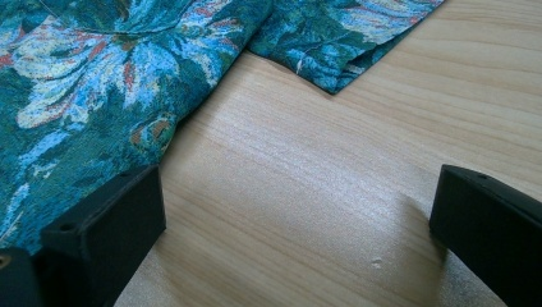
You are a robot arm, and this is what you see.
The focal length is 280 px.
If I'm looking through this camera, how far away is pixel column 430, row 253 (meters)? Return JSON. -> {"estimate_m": 0.09}
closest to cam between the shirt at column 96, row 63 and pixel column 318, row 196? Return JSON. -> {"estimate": "pixel column 318, row 196"}
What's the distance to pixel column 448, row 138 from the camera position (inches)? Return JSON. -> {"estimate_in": 4}
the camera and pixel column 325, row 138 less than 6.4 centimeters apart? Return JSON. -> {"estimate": false}
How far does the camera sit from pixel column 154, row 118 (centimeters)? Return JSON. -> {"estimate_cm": 10}
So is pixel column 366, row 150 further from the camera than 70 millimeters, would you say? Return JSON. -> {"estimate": true}
